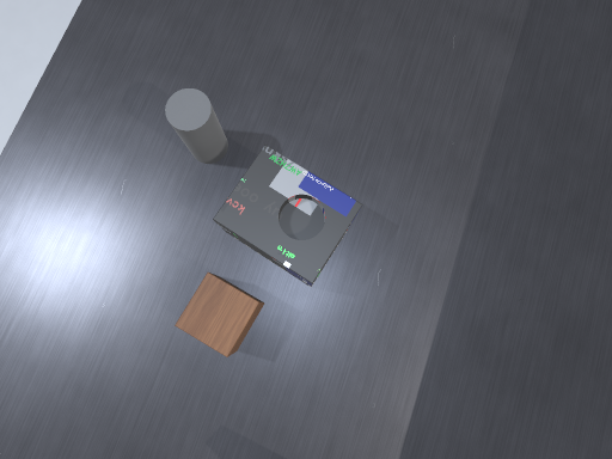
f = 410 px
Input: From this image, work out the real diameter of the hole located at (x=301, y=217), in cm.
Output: 3.1
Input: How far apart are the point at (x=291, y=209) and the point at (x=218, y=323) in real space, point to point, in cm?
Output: 8.9
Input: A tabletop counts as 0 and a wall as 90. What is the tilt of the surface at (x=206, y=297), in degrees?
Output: 0
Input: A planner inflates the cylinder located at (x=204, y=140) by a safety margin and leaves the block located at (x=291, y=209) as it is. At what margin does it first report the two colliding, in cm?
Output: 3.6
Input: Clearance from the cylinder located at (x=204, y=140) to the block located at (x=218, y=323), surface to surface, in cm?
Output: 9.0
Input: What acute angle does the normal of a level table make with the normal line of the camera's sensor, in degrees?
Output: 11
